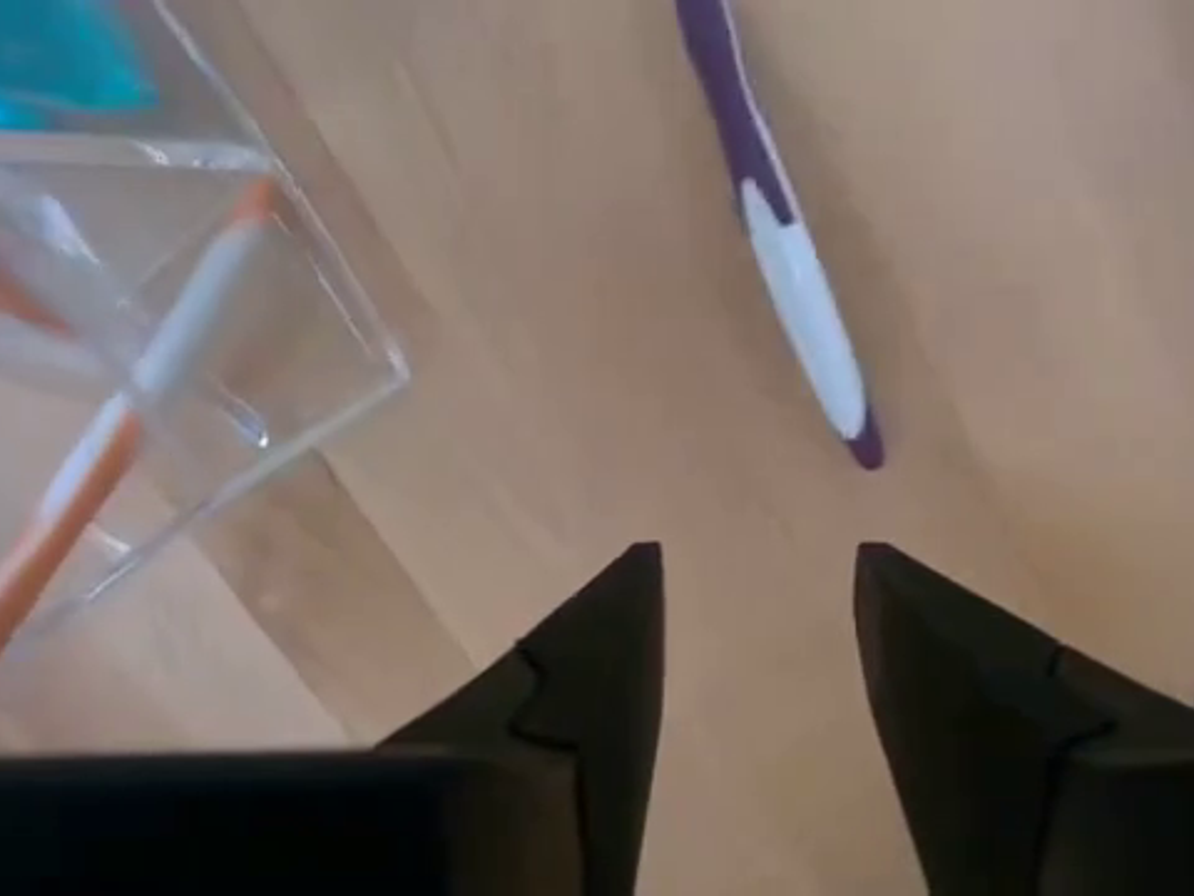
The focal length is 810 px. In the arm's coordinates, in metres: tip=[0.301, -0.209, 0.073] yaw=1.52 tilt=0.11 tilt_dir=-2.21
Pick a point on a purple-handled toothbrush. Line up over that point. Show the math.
Purple-handled toothbrush: pixel (764, 197)
Where the gripper would land: (772, 418)
Error right in the picture ≈ -0.003 m
Error up in the picture ≈ 0.049 m
Picture right, in the arm's axes = (cos(yaw), sin(yaw)) = (cos(1.52), sin(1.52)) = (0.051, 0.999)
Picture up, in the arm's axes = (-sin(yaw), cos(yaw)) = (-0.999, 0.051)
Move = error right * picture right + error up * picture up = -0.003 * (0.051, 0.999) + 0.049 * (-0.999, 0.051) = (-0.049, 0.000) m
Target = tip + move = (0.301, -0.209) + (-0.049, 0.000) = (0.252, -0.209) m
Distance to move = sqrt((-0.049)^2 + 0.000^2) = 0.049 m
Lined up before moving (within 0.02 m)? 0.049 >= 0.02, so no
